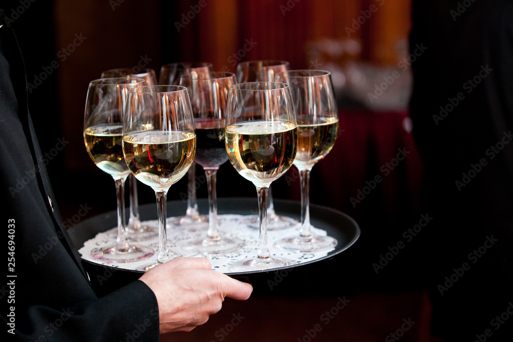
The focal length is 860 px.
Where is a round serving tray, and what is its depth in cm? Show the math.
Position in the image: (224, 205)
Opposite edges: (72, 238), (355, 222)
Apparent span = sqrt((355 - 72)**2 + (238 - 222)**2) = 283 px
True span ~ 36.4 cm
Depth = focal length * true span / apparent span = 860 * 36.4 / 283 = 110.6 cm
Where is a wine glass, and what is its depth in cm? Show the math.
Position in the image: (260, 148)
Opposite edges: (260, 82), (262, 268)
Apparent span = sqrt((262 - 260)**2 + (268 - 82)**2) = 186 px
True span ~ 19.6 cm
Depth = focal length * true span / apparent span = 860 * 19.6 / 186 = 90.6 cm
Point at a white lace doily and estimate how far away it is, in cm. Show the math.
Position in the image: (216, 259)
Opposite edges: (80, 249), (331, 249)
Apparent span = 331 - 80 = 251 px
True span ~ 30.3 cm
Depth = focal length * true span / apparent span = 860 * 30.3 / 251 = 103.8 cm
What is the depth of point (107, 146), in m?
0.961
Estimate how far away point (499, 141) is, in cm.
117.8
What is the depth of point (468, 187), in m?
1.214
